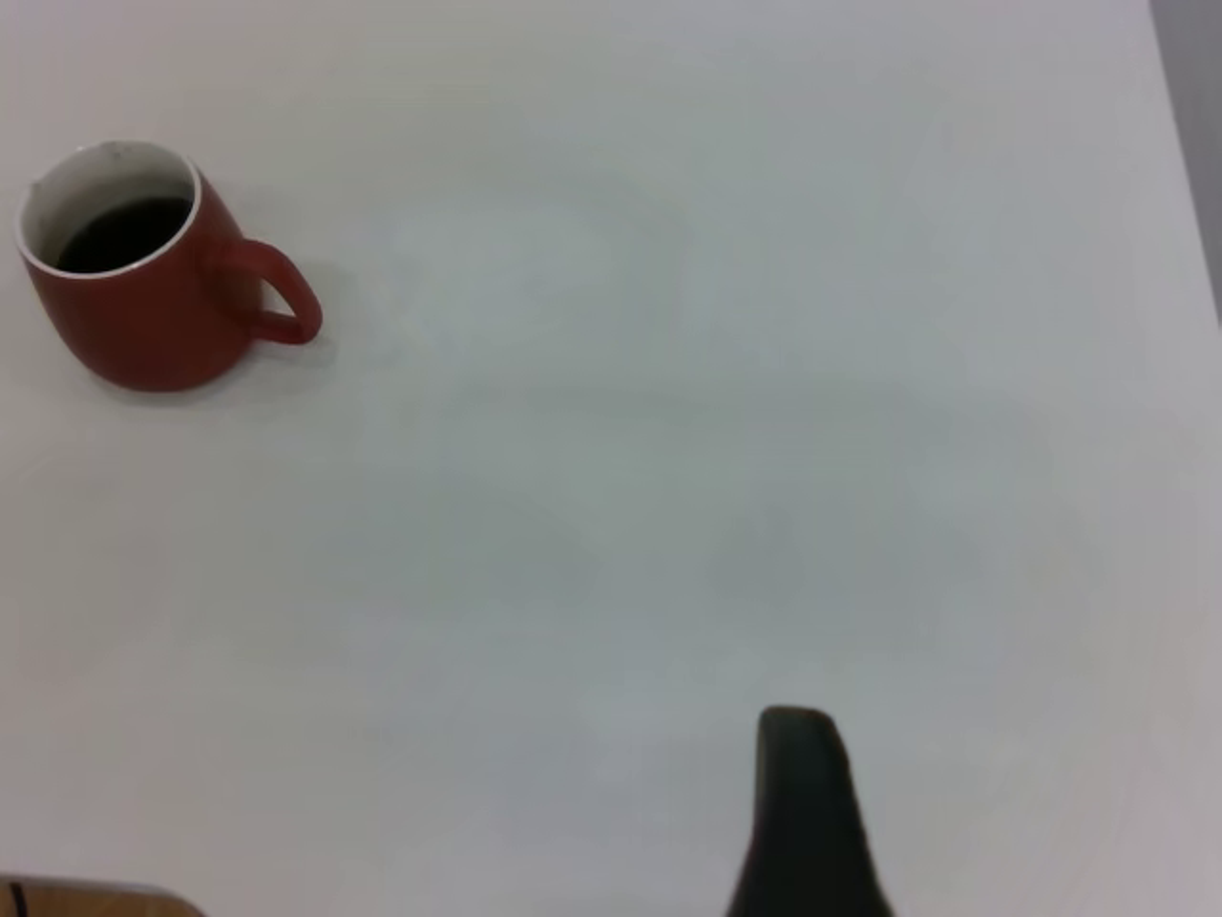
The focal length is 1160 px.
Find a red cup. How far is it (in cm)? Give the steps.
Location: (159, 323)
Edges: (77, 356), (224, 209)
Span in pixels = sqrt((224 - 77)^2 + (356 - 209)^2) = 208 px
True span ≈ 10.1 cm
Depth = focal length * true span / span in pixels = 1160 * 10.1 / 208 = 56.3 cm
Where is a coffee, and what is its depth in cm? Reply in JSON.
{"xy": [121, 237], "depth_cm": 57.1}
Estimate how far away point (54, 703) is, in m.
0.495
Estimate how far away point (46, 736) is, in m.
0.488
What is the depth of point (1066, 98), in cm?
67.3
